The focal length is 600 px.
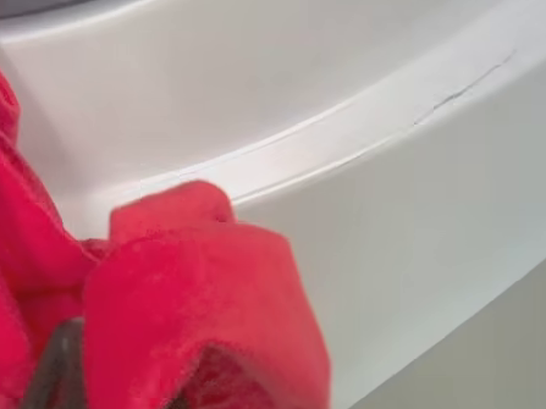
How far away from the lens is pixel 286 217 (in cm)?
22.6

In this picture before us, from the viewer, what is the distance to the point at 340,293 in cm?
27.4

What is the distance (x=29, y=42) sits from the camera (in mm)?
179

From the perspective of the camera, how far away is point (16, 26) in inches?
6.95

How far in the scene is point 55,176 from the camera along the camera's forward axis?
21.0 cm

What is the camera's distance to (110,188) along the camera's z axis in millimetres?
218

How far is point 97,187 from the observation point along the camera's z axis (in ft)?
0.711
